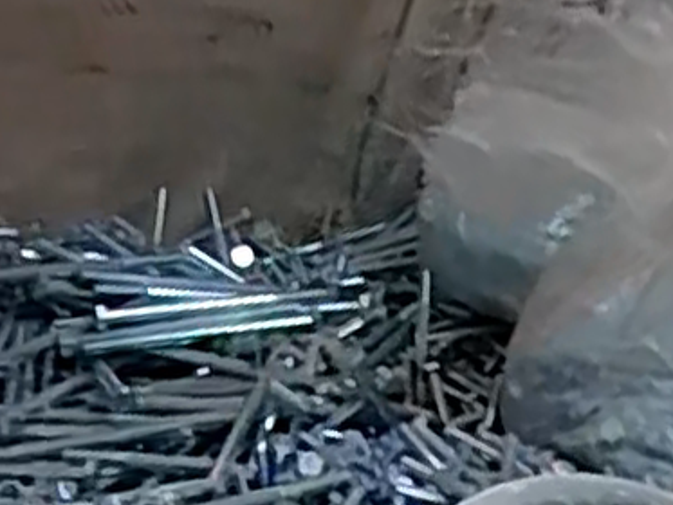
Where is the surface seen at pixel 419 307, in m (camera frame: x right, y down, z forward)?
(0.062, 0.041, 0.923)

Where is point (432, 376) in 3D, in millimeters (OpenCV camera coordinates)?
(65, 84, 847)

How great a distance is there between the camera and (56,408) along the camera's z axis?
0.737 metres

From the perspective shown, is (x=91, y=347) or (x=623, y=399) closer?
(x=623, y=399)

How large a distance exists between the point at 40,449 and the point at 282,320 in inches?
6.73

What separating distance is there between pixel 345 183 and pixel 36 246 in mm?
354

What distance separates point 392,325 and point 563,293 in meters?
0.157

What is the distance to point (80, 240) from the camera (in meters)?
0.833

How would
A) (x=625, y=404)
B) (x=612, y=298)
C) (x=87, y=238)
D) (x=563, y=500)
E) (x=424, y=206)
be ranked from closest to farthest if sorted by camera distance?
1. (x=563, y=500)
2. (x=625, y=404)
3. (x=612, y=298)
4. (x=87, y=238)
5. (x=424, y=206)

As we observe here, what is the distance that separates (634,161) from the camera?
26.07 inches

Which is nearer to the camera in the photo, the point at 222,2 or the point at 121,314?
the point at 121,314

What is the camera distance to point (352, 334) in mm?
830

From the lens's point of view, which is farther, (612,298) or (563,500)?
(612,298)

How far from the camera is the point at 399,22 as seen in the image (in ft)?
3.527

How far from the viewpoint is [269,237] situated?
39.87 inches

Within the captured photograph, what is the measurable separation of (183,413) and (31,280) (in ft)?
0.455

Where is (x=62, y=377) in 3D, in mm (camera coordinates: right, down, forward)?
(-166, 76, 761)

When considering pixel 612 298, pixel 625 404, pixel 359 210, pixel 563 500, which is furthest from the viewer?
pixel 359 210

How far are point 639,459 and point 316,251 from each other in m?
0.515

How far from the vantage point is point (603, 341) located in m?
0.674

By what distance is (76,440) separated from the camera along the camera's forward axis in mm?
714

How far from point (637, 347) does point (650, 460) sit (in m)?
0.063

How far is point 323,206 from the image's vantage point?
112.1 cm
